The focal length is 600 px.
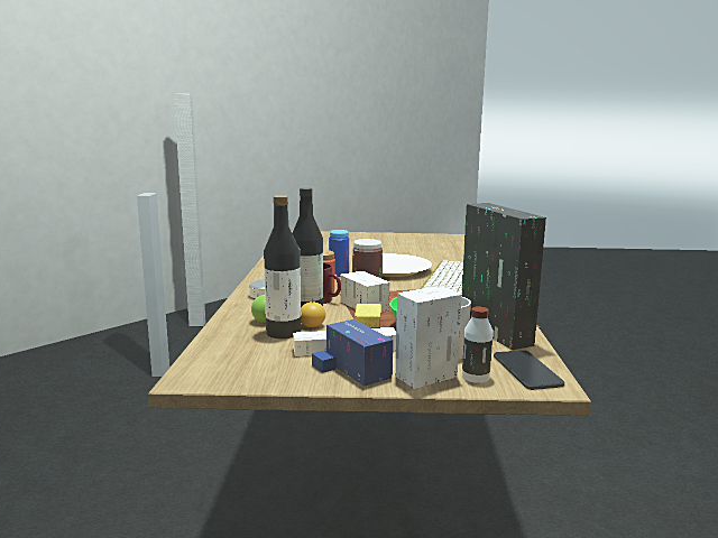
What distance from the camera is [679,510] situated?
198.9cm

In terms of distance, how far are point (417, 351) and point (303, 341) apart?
259 mm

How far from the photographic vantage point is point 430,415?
2.63m

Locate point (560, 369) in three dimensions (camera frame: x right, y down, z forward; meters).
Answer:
(0.390, 0.195, 1.147)

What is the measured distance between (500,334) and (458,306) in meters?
0.24

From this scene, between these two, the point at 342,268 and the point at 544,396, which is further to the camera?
the point at 342,268

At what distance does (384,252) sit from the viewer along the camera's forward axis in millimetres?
2085

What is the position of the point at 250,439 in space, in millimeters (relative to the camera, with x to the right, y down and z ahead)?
(-434, 688, 2435)

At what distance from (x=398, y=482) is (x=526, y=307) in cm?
117.3

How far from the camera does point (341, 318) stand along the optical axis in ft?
4.66

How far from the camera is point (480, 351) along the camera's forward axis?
1072 millimetres

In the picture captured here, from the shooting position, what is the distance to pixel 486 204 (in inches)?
52.81

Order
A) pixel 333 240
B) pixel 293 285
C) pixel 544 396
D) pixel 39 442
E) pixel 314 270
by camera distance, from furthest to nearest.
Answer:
pixel 39 442, pixel 333 240, pixel 314 270, pixel 293 285, pixel 544 396

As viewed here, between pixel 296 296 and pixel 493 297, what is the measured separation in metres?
0.42

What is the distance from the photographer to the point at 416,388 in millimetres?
1065

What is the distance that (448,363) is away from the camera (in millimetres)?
1091

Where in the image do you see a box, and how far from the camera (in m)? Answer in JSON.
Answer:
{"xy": [364, 290], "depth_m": 1.437}

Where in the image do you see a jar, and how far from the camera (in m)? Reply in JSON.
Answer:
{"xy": [340, 250], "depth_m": 1.753}

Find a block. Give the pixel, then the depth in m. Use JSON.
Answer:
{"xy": [323, 361], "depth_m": 1.124}
